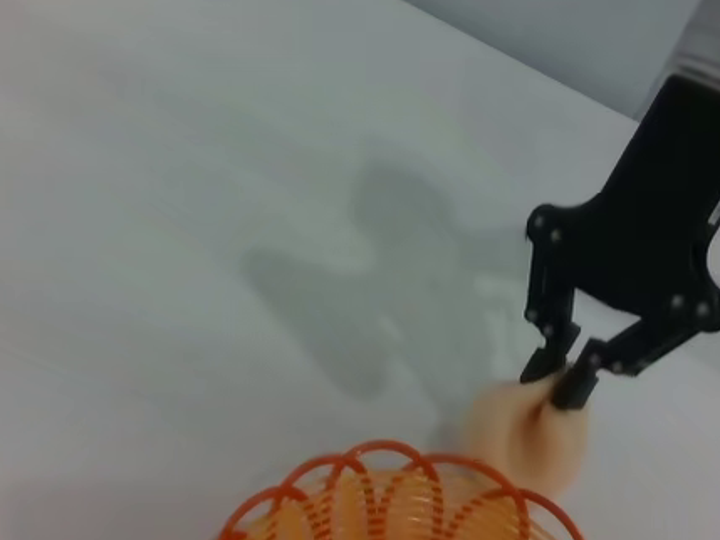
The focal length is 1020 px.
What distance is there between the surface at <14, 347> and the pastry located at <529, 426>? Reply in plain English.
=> About 22.9 cm, straight-line.
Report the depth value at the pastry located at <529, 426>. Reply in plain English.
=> Around 46.9 cm.
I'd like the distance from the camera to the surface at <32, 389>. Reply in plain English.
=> 40.7 cm or so.
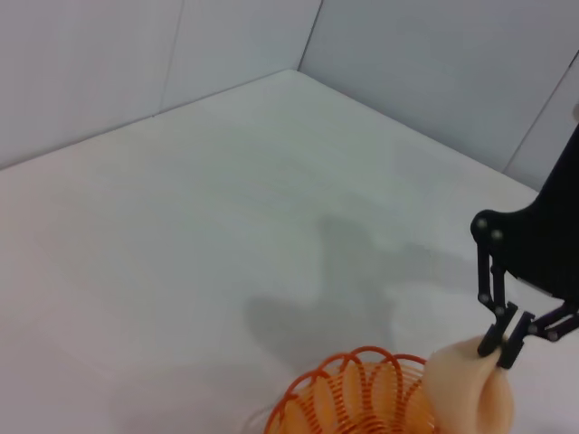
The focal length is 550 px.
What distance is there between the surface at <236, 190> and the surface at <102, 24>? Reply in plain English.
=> About 20.6 cm, straight-line.
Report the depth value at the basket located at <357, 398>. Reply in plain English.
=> Around 39.2 cm.
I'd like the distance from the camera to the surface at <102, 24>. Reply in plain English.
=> 51.0 cm or so.
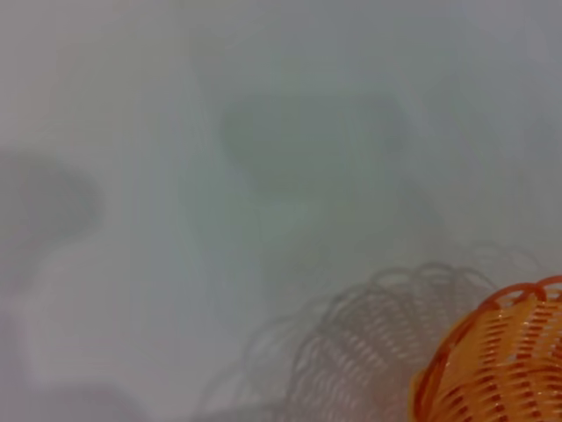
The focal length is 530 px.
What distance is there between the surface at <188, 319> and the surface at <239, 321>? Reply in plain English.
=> About 2.3 cm, straight-line.
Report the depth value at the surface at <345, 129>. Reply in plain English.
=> Around 28.8 cm.
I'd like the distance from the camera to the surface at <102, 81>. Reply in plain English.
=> 22.5 cm or so.
